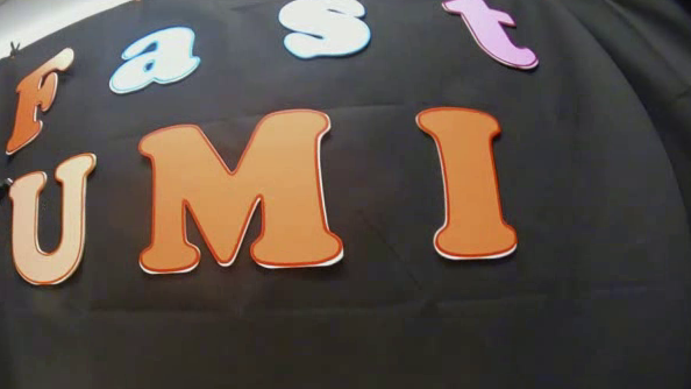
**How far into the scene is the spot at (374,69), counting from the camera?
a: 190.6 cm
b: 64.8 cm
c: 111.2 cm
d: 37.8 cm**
b: 64.8 cm

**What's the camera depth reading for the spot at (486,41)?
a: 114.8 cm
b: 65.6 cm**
b: 65.6 cm

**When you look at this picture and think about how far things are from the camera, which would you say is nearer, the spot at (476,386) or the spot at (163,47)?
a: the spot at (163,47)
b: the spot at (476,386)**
b: the spot at (476,386)

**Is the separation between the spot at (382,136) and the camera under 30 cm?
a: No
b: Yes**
a: No

